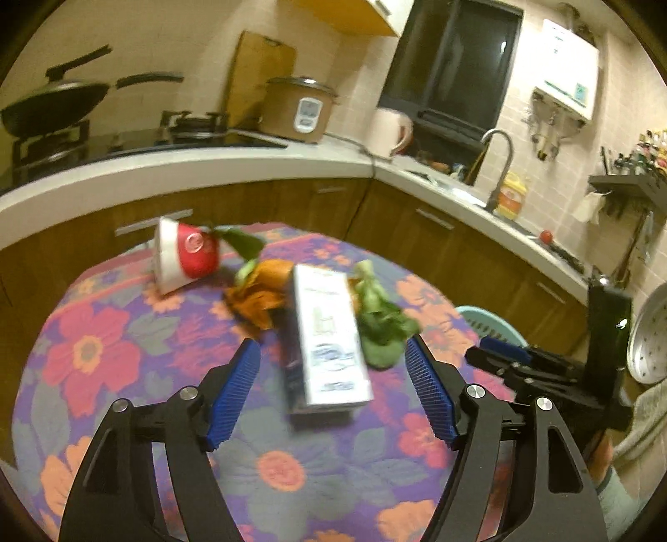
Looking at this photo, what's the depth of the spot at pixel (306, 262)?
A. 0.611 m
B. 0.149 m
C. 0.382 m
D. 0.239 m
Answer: C
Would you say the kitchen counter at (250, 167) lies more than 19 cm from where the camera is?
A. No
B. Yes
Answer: B
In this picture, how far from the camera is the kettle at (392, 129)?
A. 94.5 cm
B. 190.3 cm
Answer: A
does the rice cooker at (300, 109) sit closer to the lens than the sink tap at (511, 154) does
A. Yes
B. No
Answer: A
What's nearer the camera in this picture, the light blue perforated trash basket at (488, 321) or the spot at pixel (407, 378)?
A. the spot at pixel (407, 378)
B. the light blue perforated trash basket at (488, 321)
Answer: A
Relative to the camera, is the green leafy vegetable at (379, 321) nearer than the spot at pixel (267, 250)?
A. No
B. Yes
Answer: B
